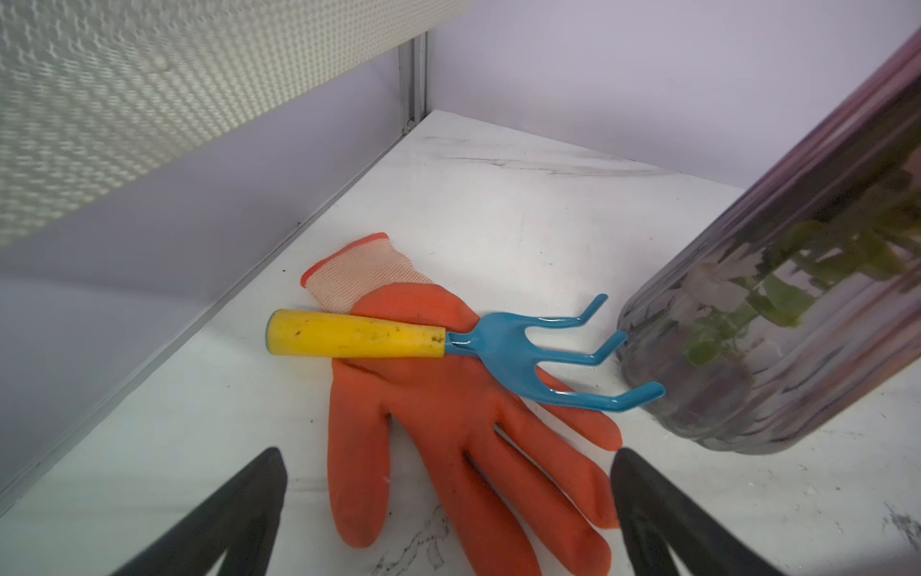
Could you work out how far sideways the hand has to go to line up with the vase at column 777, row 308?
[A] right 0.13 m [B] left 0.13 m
[A]
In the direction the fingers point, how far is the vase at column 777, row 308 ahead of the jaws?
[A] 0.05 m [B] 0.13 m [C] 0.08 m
[A]
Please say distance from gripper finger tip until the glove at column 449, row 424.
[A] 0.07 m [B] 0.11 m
[A]
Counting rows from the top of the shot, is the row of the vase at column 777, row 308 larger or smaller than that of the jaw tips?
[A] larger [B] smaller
[B]
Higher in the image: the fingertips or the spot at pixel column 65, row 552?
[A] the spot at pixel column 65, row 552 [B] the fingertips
[B]
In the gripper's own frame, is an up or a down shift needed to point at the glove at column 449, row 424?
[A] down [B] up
[A]
